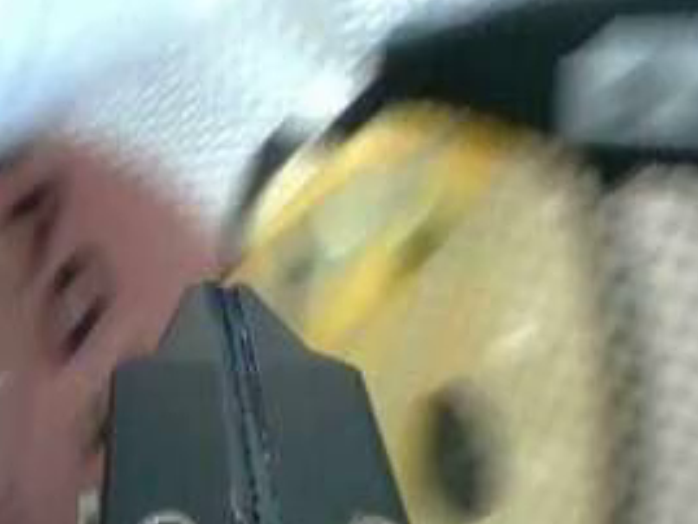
- Check whether the distance from the camera to the point at column 330, row 463 exceeds 7 cm.
- yes
- Find out if the point at column 250, row 501 is farther than 20 cm from the camera
- no
- Does the point at column 211, row 413 lie beyond 30 cm of the camera?
- no
- Estimate depth: the point at column 260, row 437. A rough figure will do.
- 11 cm, roughly.
